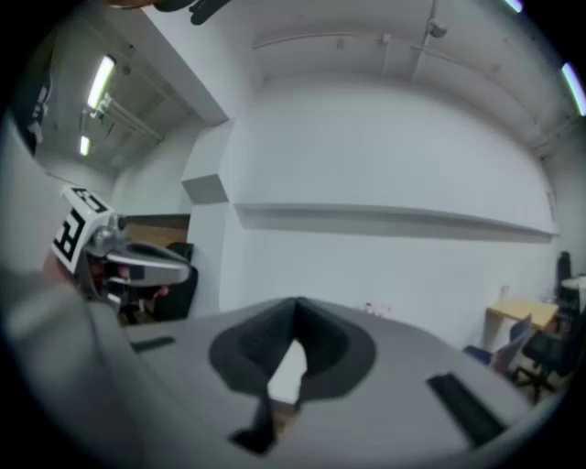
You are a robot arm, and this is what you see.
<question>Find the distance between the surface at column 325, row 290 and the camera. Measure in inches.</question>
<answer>32.9 inches</answer>
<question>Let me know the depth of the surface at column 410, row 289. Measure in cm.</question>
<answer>69.4 centimetres</answer>
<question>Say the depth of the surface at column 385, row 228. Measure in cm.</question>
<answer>79.5 centimetres</answer>
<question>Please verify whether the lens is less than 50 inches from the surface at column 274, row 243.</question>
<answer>yes</answer>
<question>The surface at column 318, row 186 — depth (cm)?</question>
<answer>77.6 centimetres</answer>
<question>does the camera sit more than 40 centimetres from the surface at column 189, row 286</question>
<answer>yes</answer>
